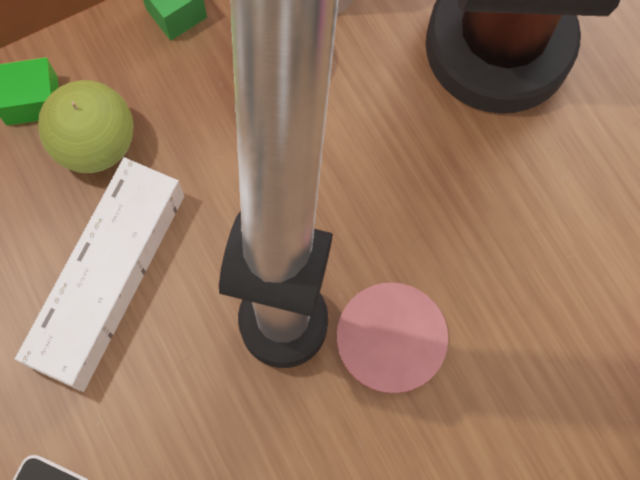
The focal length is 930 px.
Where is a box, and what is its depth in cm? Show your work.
Location: (101, 275)
Edge pixels: (49, 375), (154, 171)
Apparent span = sqrt((154 - 49)**2 + (375 - 171)**2) = 229 px
True span ~ 17.8 cm
Depth = focal length * true span / apparent span = 930 * 17.8 / 229 = 72.3 cm
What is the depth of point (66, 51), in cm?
81.4
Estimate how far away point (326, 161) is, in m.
0.787
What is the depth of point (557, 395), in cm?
73.2
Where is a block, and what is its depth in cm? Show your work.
Location: (25, 89)
Edge pixels: (23, 61), (32, 121)
Apparent span = sqrt((32 - 23)**2 + (121 - 61)**2) = 61 px
True span ~ 5.0 cm
Depth = focal length * true span / apparent span = 930 * 5.0 / 61 = 76.2 cm
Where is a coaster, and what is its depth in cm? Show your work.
Location: (392, 337)
Edge pixels: (337, 338), (447, 338)
Apparent span = 447 - 337 = 110 px
True span ~ 8.8 cm
Depth = focal length * true span / apparent span = 930 * 8.8 / 110 = 74.4 cm
